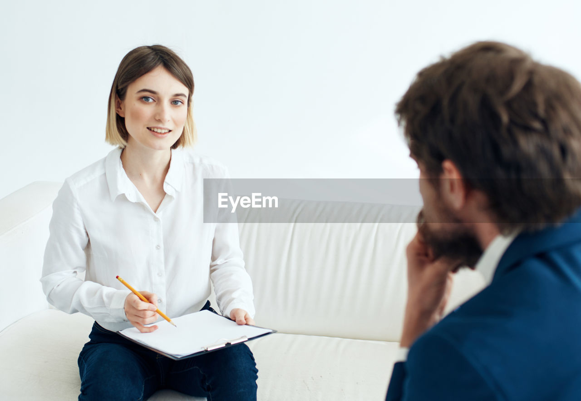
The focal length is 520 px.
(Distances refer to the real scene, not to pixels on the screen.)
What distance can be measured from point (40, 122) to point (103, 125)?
0.36 meters

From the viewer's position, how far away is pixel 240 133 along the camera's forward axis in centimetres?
239

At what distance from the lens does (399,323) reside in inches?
67.9

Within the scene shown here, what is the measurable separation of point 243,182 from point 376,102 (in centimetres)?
71

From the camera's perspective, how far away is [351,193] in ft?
7.66

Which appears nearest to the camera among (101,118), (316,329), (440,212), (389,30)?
(440,212)

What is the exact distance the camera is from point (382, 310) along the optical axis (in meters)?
1.74

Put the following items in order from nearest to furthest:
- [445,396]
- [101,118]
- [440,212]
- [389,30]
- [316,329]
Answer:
[445,396] < [440,212] < [316,329] < [389,30] < [101,118]

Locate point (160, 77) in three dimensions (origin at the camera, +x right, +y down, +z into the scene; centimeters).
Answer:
(-34, -32, 136)

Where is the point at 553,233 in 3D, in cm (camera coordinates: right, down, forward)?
(32, 4, 63)

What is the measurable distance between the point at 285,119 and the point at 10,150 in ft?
5.09

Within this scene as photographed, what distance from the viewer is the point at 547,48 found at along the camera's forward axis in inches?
77.8

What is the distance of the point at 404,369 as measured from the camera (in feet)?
2.45

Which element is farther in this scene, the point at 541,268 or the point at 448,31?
the point at 448,31

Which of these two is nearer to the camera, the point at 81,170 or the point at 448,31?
the point at 81,170

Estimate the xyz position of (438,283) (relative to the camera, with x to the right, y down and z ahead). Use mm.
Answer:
(242, 136, 851)

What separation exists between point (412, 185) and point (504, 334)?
174cm

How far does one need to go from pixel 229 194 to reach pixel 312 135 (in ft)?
2.89

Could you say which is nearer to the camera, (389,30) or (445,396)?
(445,396)

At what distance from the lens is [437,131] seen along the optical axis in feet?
2.21

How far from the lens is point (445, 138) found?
66 cm

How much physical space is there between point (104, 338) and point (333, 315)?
0.77 metres

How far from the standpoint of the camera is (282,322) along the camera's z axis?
1811 mm
